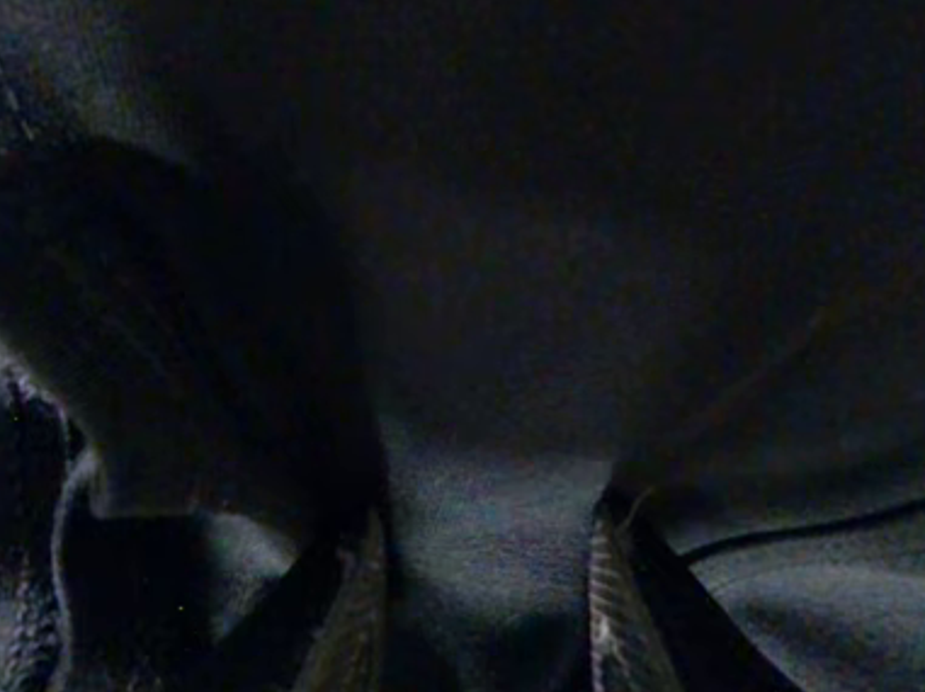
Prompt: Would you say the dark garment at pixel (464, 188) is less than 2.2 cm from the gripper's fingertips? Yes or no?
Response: No.

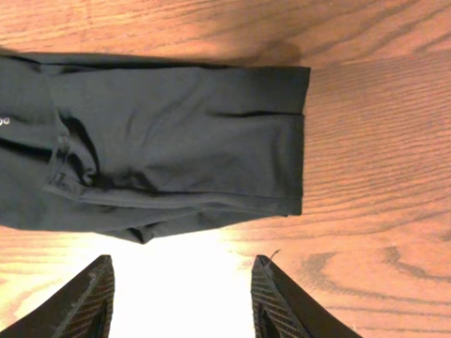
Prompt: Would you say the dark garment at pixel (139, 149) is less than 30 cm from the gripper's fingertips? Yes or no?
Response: Yes.

